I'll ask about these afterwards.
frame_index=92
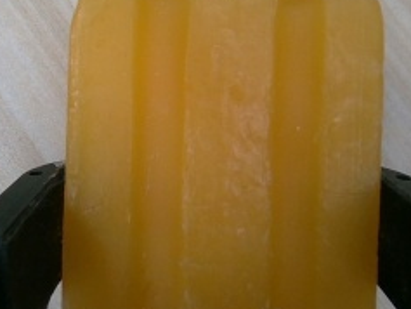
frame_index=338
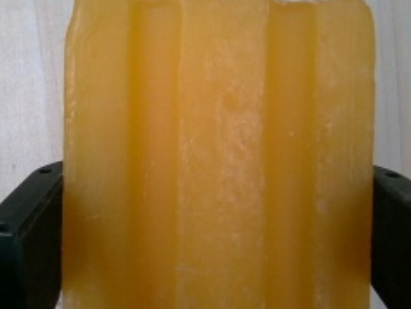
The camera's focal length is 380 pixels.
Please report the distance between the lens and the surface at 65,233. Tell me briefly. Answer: Looks like 75 millimeters.
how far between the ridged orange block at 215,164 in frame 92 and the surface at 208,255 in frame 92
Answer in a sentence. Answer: It's about 18 millimeters.
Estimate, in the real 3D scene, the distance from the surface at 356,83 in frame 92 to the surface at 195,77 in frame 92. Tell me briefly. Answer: Around 32 millimeters, point to point.
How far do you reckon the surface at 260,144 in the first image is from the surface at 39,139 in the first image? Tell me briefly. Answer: 67 millimeters
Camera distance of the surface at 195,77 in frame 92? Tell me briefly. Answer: 74 millimeters.
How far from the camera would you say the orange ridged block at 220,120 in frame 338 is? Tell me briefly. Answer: Around 74 millimeters.
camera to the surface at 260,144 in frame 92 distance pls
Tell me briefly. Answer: Around 76 millimeters.
